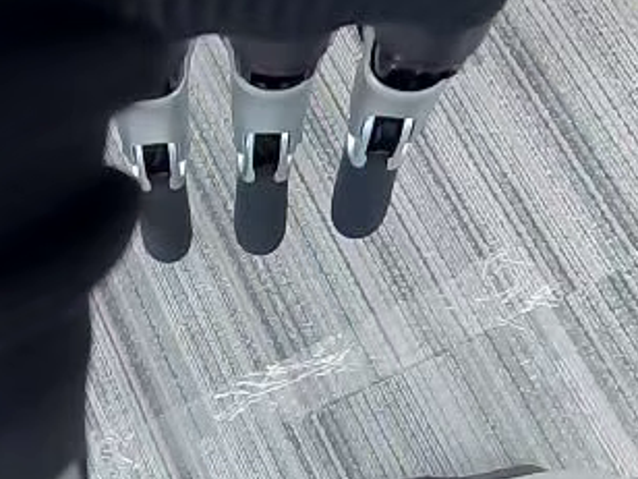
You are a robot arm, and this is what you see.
Query: I need to know which of the surface at x=382, y=86 and the surface at x=581, y=179 is farther from the camera. Use a full sentence.
Result: Between the surface at x=581, y=179 and the surface at x=382, y=86, the one that lies farther from the camera is the surface at x=581, y=179.
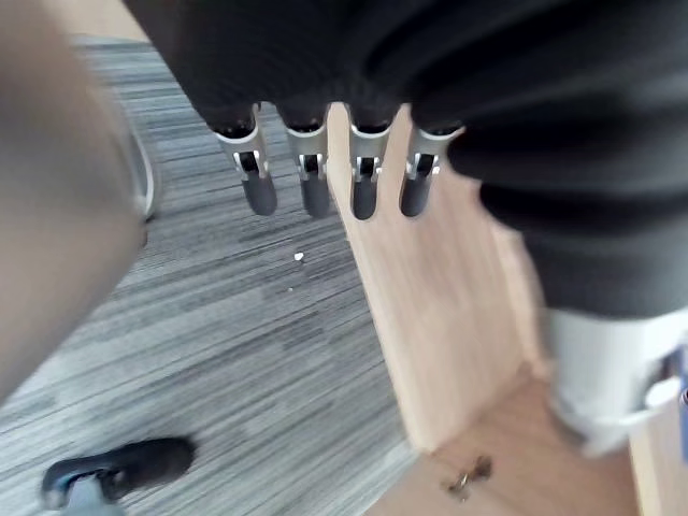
Query: I need to know which of the surface at x=358, y=295 and the surface at x=202, y=194 is farther from the camera. Use a full sentence.
Result: Between the surface at x=202, y=194 and the surface at x=358, y=295, the one that lies farther from the camera is the surface at x=358, y=295.
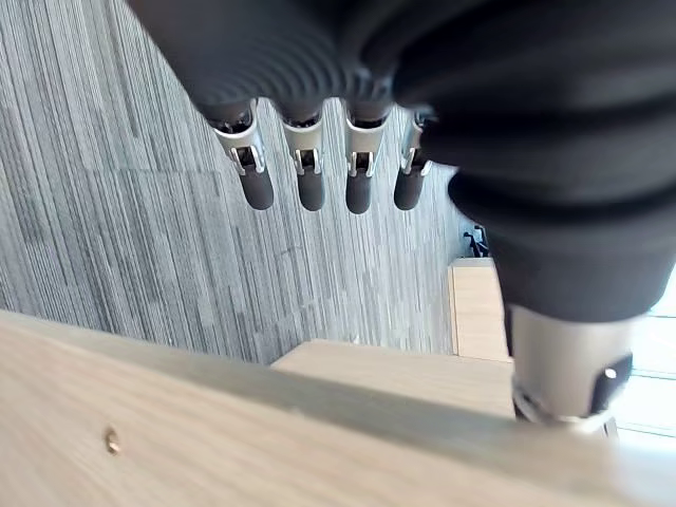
Query: I need to know which of the surface at x=306, y=426 and the surface at x=598, y=169 is farther from the camera. Use a full sentence.
Result: Between the surface at x=598, y=169 and the surface at x=306, y=426, the one that lies farther from the camera is the surface at x=306, y=426.
